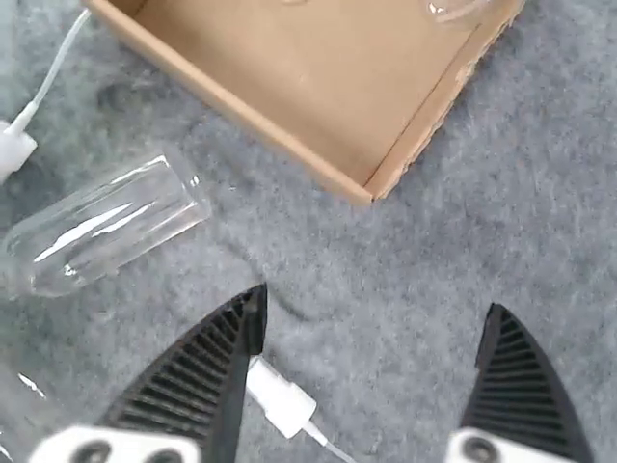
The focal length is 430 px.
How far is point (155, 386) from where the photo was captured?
91 millimetres

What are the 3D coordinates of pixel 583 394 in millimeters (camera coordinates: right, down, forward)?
(149, 91, 244)

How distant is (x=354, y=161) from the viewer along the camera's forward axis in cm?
24.0

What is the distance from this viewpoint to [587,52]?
0.243m

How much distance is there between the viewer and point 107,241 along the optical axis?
235 mm

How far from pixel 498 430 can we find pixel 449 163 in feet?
0.585

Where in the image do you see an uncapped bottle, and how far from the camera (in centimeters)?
(101, 227), 23.5 centimeters

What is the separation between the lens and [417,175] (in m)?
0.239

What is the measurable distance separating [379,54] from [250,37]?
0.071m

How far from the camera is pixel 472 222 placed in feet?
0.786

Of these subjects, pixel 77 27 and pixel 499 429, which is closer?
pixel 499 429

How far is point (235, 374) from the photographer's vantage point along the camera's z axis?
10.3 cm

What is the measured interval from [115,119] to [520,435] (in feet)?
0.767

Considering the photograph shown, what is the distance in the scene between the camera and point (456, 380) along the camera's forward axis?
242 millimetres

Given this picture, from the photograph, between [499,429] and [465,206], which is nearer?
[499,429]

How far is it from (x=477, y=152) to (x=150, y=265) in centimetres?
18.9

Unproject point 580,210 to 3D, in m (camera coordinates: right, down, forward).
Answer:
(0.146, -0.012, 0.242)

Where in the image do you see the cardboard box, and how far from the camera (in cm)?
[317, 68], 23.9 cm

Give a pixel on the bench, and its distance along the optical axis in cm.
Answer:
(540,145), 24.2 cm

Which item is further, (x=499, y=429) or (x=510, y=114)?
(x=510, y=114)
